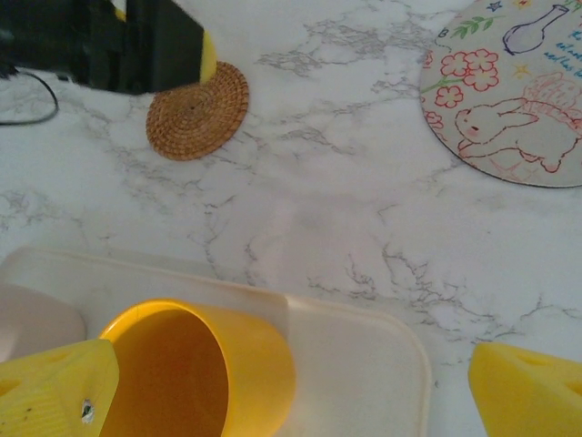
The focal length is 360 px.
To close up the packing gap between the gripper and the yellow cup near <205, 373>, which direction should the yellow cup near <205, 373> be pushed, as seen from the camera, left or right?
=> Right
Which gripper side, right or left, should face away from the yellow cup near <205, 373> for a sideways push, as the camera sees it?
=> Right
